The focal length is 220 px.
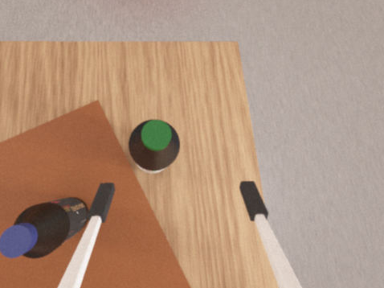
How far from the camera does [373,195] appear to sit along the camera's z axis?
1336 millimetres

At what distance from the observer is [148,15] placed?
48.67 inches

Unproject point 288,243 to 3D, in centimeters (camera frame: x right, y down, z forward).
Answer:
(47.0, 49.0, 119.0)

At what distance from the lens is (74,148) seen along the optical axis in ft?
1.254

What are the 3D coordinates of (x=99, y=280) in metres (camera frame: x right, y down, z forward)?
(-0.154, 0.220, 0.362)

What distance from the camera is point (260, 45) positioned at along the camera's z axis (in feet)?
4.452

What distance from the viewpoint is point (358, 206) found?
130.5 cm

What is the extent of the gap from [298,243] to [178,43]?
3.845 ft

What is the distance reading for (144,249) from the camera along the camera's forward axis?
0.383m

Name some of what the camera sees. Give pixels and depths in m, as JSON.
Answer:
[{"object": "bottle", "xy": [154, 140], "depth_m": 0.213}]

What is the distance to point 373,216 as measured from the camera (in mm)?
1312

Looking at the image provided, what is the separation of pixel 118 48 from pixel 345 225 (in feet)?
4.642

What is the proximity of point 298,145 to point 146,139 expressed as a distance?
125.4 centimetres

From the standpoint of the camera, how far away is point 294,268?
46.33 inches
